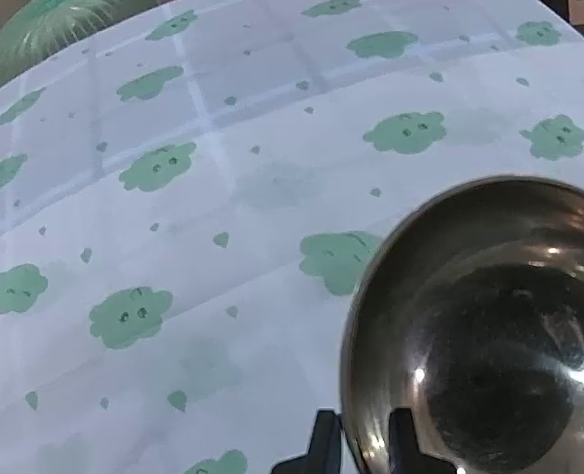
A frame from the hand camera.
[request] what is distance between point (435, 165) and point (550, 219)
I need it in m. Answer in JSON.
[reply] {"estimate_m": 0.191}
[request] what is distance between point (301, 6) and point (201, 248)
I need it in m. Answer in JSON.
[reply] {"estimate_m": 0.323}
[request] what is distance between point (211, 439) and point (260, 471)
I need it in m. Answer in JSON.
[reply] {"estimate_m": 0.036}
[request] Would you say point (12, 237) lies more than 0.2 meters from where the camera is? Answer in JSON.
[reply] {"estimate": true}
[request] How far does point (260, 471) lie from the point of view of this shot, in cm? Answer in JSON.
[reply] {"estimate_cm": 23.4}
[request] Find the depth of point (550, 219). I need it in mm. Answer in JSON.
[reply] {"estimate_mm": 142}
